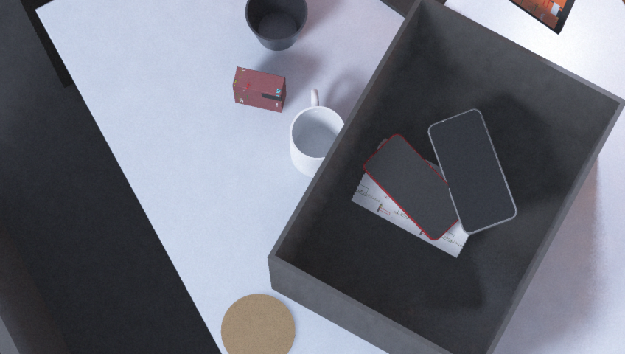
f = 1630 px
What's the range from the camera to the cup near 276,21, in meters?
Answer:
2.32m
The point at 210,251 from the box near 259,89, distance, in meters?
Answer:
0.23m
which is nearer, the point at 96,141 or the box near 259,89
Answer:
The box near 259,89
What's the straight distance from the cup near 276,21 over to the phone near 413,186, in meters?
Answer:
0.33m
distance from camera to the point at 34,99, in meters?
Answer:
2.99m
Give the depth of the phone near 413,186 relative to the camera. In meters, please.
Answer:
2.18m
